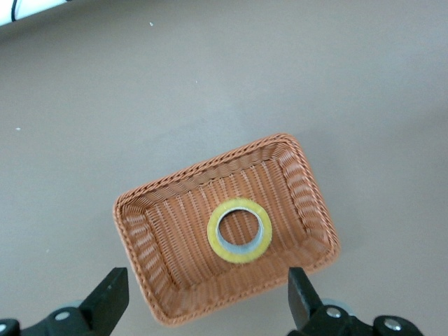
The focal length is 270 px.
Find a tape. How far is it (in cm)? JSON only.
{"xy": [239, 229], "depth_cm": 51.7}
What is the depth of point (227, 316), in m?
0.52
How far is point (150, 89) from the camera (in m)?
0.53
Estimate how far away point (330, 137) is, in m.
0.53
